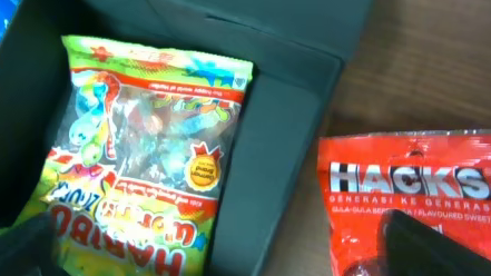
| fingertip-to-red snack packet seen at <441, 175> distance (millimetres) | 182 |
